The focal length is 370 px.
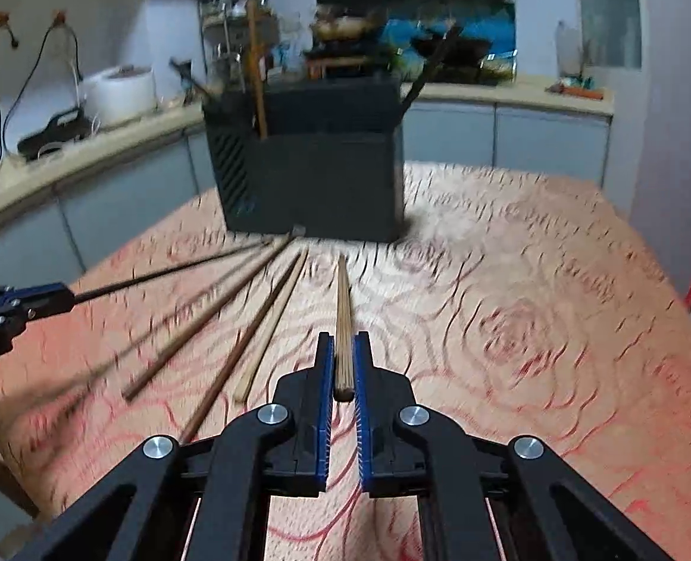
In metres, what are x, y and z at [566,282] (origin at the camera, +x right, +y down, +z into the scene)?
(0.201, 0.005, 0.292)

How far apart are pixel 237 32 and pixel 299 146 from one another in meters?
1.42

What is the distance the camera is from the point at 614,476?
13.9 centimetres

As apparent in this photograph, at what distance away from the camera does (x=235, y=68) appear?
128.7 centimetres

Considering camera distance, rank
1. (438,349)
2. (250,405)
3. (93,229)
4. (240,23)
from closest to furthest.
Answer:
(250,405), (438,349), (93,229), (240,23)

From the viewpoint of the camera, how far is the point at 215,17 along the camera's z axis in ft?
3.86

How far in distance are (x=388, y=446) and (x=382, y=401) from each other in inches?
0.54

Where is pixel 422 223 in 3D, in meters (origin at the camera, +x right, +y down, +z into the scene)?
(0.089, -0.064, 0.410)

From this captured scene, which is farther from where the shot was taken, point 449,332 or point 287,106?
point 287,106

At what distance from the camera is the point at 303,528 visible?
0.484ft

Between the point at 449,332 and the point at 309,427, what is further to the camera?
the point at 449,332

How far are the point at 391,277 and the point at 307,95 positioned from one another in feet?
0.68

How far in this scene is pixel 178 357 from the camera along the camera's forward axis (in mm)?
253

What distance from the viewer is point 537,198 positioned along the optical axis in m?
0.45

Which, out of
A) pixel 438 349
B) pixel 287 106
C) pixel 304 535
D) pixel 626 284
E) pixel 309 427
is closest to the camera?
pixel 309 427

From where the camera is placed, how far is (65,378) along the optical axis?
22.8cm

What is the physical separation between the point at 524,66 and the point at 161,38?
4.993ft

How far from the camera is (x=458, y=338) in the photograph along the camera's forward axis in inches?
9.92

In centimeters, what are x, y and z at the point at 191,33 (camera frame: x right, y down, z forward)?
(-65.2, -103.1, 118.4)

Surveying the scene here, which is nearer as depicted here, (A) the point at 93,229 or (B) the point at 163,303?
(B) the point at 163,303

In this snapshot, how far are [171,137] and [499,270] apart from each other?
2.945 ft

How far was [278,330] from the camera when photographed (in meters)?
0.28

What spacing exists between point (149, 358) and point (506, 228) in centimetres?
38.0
